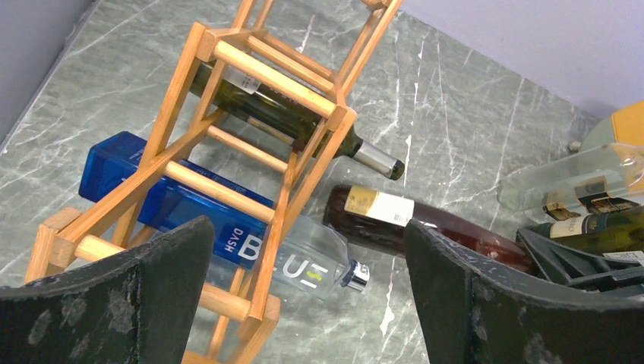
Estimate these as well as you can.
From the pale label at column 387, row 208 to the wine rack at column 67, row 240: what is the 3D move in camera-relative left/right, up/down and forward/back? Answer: Left: 203 mm; down: 1 mm; back: 215 mm.
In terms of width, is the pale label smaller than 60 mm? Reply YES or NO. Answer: YES.
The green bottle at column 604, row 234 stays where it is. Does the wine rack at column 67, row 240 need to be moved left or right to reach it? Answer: Right.
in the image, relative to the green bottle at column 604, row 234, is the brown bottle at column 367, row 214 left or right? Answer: Left.
